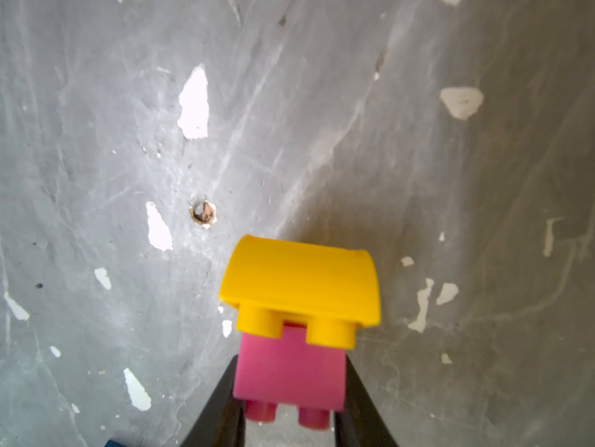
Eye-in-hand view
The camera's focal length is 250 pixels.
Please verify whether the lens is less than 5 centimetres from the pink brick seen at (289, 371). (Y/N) N
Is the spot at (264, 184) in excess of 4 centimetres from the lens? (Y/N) Y
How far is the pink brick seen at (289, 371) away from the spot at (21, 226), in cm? 13.2
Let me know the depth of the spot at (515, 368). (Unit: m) 0.112
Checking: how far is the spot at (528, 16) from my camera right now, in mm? 78
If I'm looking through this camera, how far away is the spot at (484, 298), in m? 0.104
